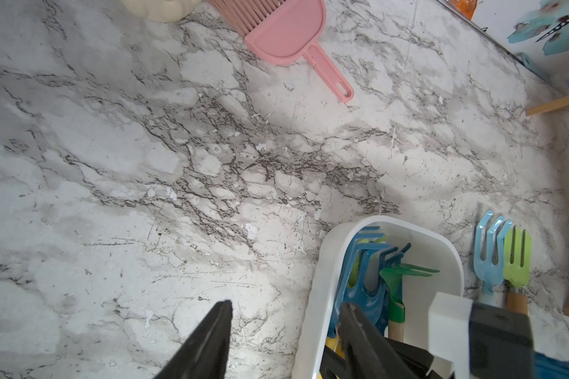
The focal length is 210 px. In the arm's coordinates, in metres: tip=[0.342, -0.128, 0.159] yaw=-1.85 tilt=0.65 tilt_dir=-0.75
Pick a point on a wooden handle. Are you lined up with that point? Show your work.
Wooden handle: pixel (395, 327)
Spot straight below the gripper: (241, 254)
Offset right in the image ≈ 0.174 m
Offset up in the image ≈ -0.083 m
Image right, in the arm's axes = (cos(yaw), sin(yaw)) = (cos(-1.85), sin(-1.85)) = (-0.276, -0.961)
Image up, in the arm's axes = (-sin(yaw), cos(yaw)) = (0.961, -0.276)
Move = offset right × image right + offset up × image up = 0.174 × (-0.276, -0.961) + (-0.083) × (0.961, -0.276) = (-0.128, -0.144) m
Goal = tip + move = (0.342, -0.128) + (-0.128, -0.144) = (0.214, -0.272) m
Length of the move = √((-0.128)² + (-0.144)²) = 0.193 m
Lined up (within 0.02 m)? 0.193 ≥ 0.02, so no
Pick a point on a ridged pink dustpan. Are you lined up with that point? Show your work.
Ridged pink dustpan: pixel (280, 23)
Spot straight below the gripper: (241, 254)
Offset right in the image ≈ 0.040 m
Offset up in the image ≈ 0.250 m
Image right, in the arm's axes = (cos(yaw), sin(yaw)) = (cos(-1.85), sin(-1.85)) = (-0.276, -0.961)
Image up, in the arm's axes = (-sin(yaw), cos(yaw)) = (0.961, -0.276)
Move = offset right × image right + offset up × image up = 0.040 × (-0.276, -0.961) + 0.250 × (0.961, -0.276) = (0.229, -0.107) m
Goal = tip + move = (0.342, -0.128) + (0.229, -0.107) = (0.571, -0.235) m
Length of the move = √(0.229² + (-0.107)²) = 0.253 m
Lined up (within 0.02 m)? 0.253 ≥ 0.02, so no
